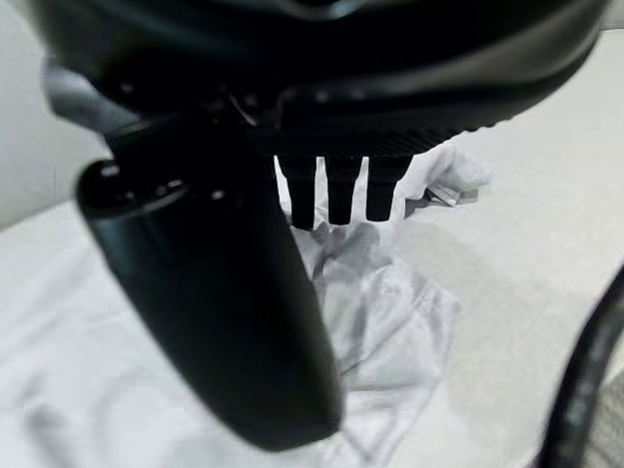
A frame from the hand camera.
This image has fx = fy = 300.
Query: In this picture, how far from the camera is the spot at pixel (x=557, y=321)?
[1] 19in
[2] 9in
Result: 2
Query: In this picture, how far from the camera is the spot at pixel (x=493, y=163)?
[1] 13in
[2] 28in
[3] 6in
Result: 1
Query: In this picture, how far from the camera is the spot at pixel (x=505, y=388)?
[1] 8in
[2] 14in
[3] 47in
[4] 26in
Result: 1
Query: In this picture, how far from the camera is the spot at pixel (x=550, y=307)?
[1] 5in
[2] 9in
Result: 2
Query: In this picture, how far from the camera is the spot at pixel (x=502, y=318)?
[1] 9in
[2] 19in
[3] 13in
[4] 27in
Result: 1
